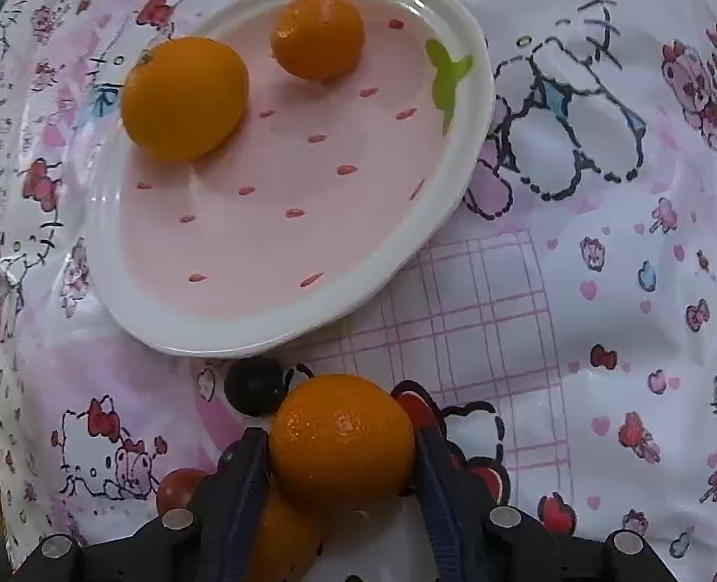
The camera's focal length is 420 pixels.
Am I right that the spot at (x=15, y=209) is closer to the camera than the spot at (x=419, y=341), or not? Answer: no
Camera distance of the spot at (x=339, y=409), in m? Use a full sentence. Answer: Seen from the camera, the spot at (x=339, y=409) lies at a depth of 0.111 metres.
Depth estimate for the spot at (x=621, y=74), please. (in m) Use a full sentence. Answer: The camera sees the spot at (x=621, y=74) at a depth of 0.123 metres.
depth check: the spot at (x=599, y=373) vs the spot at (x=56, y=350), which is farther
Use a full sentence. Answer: In this photo, of the spot at (x=599, y=373) and the spot at (x=56, y=350), the more distant one is the spot at (x=56, y=350).
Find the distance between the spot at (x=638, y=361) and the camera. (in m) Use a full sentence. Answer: As far as I can tell, the spot at (x=638, y=361) is 0.103 metres from the camera.
